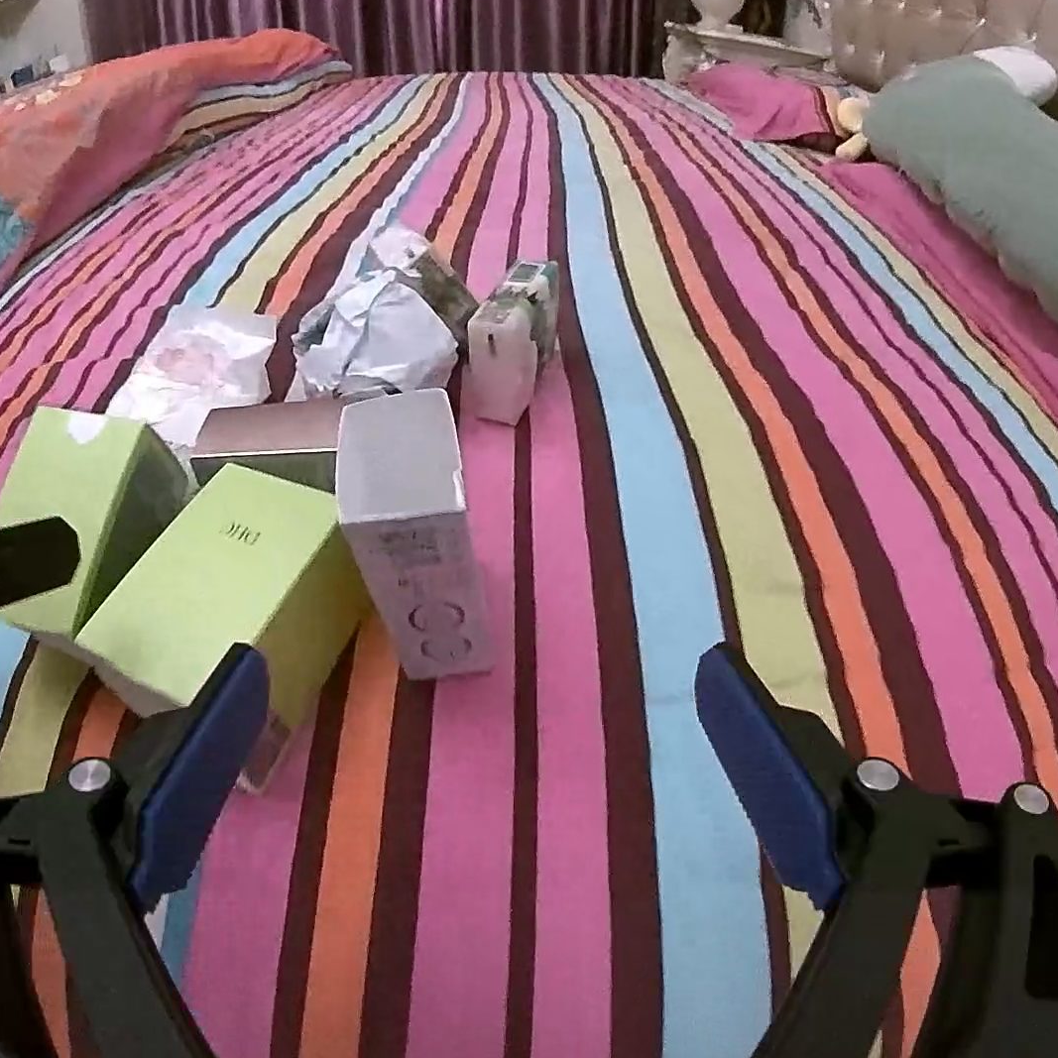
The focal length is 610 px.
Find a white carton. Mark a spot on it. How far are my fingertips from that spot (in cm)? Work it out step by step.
Where the fingertips would meet: pixel (492, 654), depth ≈ 12.9 cm
White carton: pixel (400, 460), depth ≈ 15.1 cm
Forward = object depth - fingertip depth = 15.1 - 12.9 = 2.2 cm
Right of the fingertips ≈ -2.3 cm
Down from the fingertips ≈ -4.3 cm
Distance = √(forward² + right² + down²) = √(2.2² + (-2.3)² + (-4.3)²) = 5.3 cm
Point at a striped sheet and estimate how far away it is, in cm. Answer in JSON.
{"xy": [504, 894], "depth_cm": 14.2}
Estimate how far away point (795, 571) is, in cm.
21.5
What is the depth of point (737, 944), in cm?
12.5
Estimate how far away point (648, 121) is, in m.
0.77
